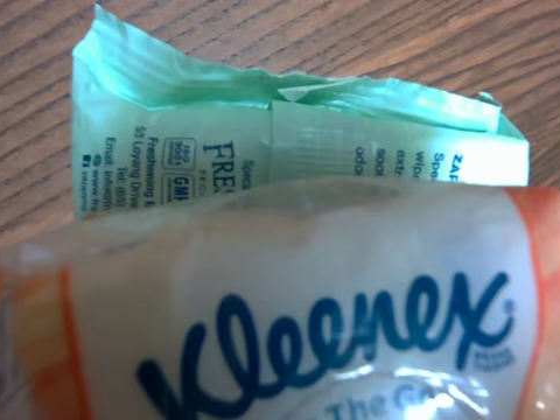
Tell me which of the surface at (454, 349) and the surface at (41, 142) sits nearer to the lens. the surface at (454, 349)
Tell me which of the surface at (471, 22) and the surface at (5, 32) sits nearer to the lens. the surface at (5, 32)
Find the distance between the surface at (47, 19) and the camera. 15 cm
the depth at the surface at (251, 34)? 16 cm
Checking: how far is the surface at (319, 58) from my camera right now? 16 cm
